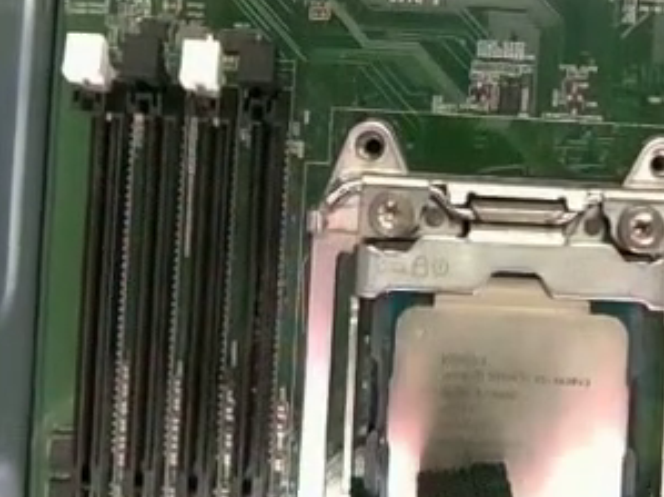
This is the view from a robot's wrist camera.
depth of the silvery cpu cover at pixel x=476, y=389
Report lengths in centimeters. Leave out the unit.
16.2
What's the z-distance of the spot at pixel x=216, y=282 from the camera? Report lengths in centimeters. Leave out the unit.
17.2
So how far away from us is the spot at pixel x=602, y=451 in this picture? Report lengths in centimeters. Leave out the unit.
16.1
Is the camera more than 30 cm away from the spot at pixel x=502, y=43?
no
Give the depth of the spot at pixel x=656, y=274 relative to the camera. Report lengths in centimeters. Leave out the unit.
15.9
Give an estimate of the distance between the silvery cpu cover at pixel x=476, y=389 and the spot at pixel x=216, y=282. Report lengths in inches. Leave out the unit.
2.1
